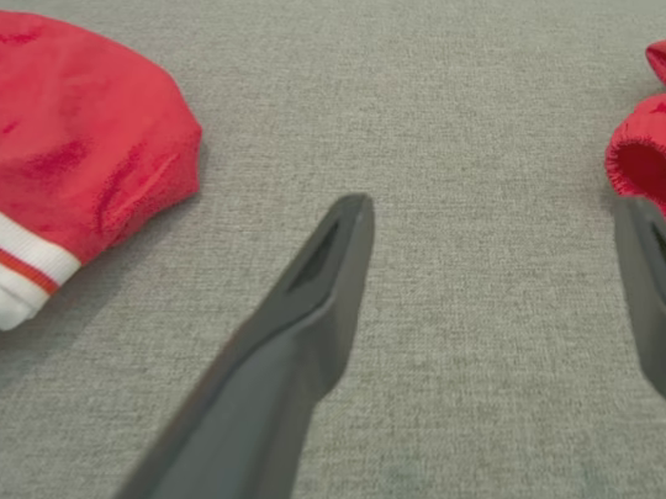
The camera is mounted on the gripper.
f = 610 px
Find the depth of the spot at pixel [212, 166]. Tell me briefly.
24.1 centimeters or so.
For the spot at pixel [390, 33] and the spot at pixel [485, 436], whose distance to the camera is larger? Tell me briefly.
The spot at pixel [390, 33] is more distant.
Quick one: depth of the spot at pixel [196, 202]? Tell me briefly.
I'd estimate 22.8 centimeters.
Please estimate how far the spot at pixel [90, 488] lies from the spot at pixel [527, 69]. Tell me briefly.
Close to 23.2 centimeters.
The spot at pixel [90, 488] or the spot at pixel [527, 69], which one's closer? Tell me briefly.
That would be the spot at pixel [90, 488].
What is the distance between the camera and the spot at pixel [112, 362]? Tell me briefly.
19.0 centimeters or so.
